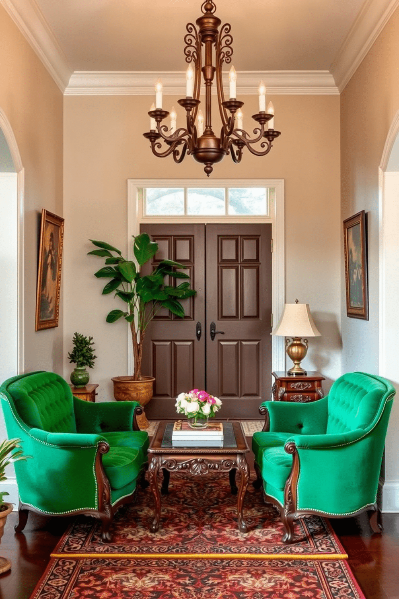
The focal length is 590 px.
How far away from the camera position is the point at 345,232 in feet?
19.1

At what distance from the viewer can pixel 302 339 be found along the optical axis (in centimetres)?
620

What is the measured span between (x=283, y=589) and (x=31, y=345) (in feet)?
9.37

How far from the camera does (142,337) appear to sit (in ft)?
20.3

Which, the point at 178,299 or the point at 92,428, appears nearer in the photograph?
the point at 92,428

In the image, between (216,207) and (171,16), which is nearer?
(171,16)

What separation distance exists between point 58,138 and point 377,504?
4556mm

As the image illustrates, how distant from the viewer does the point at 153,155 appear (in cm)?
639

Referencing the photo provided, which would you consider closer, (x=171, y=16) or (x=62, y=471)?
(x=62, y=471)

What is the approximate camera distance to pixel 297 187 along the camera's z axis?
6359 millimetres

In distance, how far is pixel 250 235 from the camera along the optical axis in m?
6.51

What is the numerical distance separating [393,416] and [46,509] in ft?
8.11

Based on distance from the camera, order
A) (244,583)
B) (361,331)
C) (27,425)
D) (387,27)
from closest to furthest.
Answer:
1. (244,583)
2. (27,425)
3. (387,27)
4. (361,331)

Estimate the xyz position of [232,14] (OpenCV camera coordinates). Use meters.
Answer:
(0.27, -2.35, 4.89)

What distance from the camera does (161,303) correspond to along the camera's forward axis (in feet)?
21.0

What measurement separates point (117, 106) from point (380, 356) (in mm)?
3864

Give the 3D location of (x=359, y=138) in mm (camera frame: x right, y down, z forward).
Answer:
(1448, -1459, 5359)

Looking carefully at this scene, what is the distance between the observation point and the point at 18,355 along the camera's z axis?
14.4ft

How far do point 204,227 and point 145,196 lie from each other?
2.46 ft

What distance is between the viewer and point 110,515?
11.9 feet

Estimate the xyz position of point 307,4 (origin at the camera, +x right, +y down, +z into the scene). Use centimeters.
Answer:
(86, -234, 471)

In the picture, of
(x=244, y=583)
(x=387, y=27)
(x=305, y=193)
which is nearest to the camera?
(x=244, y=583)

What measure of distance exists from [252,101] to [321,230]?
1.56 metres
